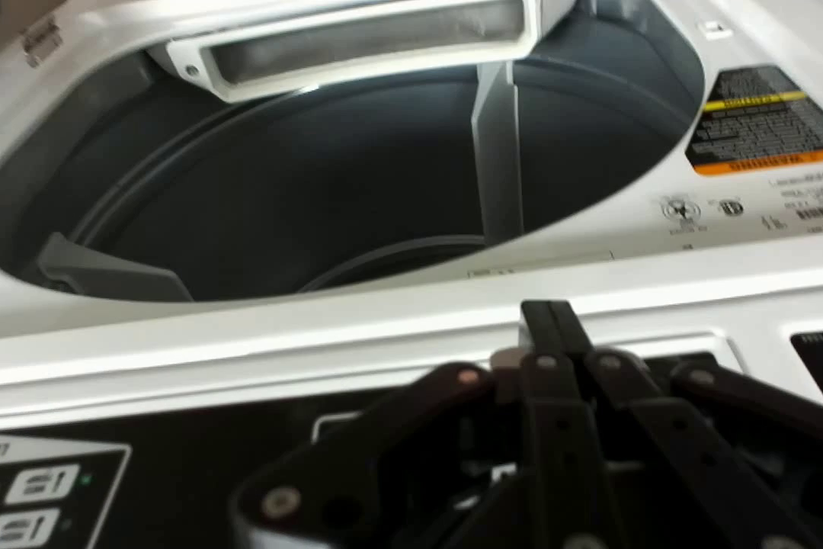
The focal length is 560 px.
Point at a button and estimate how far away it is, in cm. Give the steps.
Location: (43, 486)
Edge pixels: (11, 487), (74, 480)
Size in the image = √((74 - 11)² + (487 - 480)²) = 63 px
True size ≈ 2.3 cm
Depth = focal length × true size / size in the image = 560 × 2.3 / 63 = 20.4 cm
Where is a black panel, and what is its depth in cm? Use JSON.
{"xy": [209, 450], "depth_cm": 19.2}
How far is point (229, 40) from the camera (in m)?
0.572
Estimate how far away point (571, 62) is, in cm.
68.2
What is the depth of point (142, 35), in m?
0.550
